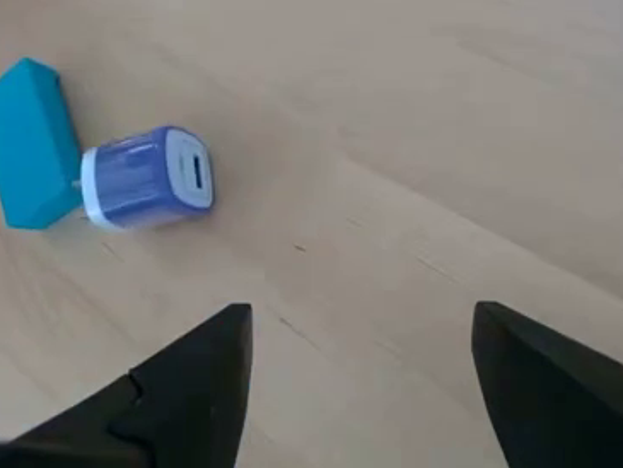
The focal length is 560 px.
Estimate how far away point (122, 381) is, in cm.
7.3
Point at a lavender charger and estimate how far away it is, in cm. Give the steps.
Position in the image: (151, 180)
Endpoints: (82, 191), (211, 165)
Size in the image = √((211 − 82)² + (191 − 165)²) = 132 px
Actual size ≈ 4.4 cm
Depth = focal length × actual size / size in the image = 560 × 4.4 / 132 = 18.7 cm
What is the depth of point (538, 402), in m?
0.081
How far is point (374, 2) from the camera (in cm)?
18.5
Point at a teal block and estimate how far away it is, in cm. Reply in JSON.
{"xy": [24, 144], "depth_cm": 22.3}
